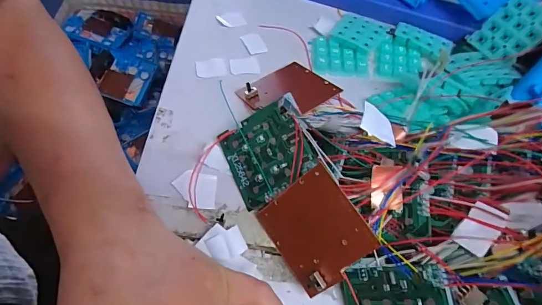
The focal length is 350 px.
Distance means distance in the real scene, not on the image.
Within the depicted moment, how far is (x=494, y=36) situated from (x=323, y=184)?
0.26 metres

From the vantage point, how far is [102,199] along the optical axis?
0.21 m

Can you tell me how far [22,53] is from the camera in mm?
248

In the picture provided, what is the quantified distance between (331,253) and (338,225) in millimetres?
21

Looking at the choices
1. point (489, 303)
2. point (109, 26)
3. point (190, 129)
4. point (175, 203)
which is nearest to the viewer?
point (489, 303)

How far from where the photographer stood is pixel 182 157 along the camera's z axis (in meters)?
0.30

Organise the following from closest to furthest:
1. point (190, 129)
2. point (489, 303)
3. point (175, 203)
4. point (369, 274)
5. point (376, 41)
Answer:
point (489, 303)
point (369, 274)
point (175, 203)
point (190, 129)
point (376, 41)

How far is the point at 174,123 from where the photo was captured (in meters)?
0.32

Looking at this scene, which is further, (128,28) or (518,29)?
(128,28)

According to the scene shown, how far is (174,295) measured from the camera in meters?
0.18

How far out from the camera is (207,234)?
0.27 metres

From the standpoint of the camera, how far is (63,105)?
0.785ft

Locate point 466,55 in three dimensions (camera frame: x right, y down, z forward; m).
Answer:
(0.202, -0.100, 0.362)

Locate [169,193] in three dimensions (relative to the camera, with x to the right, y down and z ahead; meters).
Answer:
(-0.082, 0.033, 0.285)

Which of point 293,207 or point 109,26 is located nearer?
point 293,207

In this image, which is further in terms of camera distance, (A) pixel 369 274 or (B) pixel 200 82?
(B) pixel 200 82

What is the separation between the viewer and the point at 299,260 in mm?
262

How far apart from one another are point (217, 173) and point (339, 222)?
0.11 metres

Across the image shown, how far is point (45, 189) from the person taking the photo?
21.2 centimetres

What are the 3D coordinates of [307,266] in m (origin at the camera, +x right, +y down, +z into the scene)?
(0.027, 0.084, 0.259)

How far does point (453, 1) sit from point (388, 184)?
0.29 meters

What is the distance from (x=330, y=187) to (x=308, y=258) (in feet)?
0.19

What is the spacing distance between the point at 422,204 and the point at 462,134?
0.06 meters
